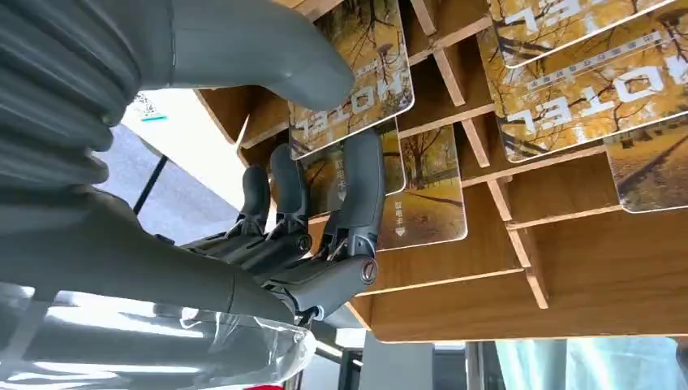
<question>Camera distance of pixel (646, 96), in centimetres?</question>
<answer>Maybe 8.8cm.</answer>
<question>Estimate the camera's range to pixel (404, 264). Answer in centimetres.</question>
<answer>Roughly 19.4cm from the viewpoint.</answer>
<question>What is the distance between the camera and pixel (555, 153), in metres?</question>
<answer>Estimated at 0.118m.</answer>
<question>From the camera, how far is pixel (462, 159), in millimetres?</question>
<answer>Estimated at 142mm.</answer>
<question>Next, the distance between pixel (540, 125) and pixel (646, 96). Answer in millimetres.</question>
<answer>Best guess: 24mm.</answer>
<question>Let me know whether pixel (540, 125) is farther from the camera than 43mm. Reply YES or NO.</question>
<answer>YES</answer>
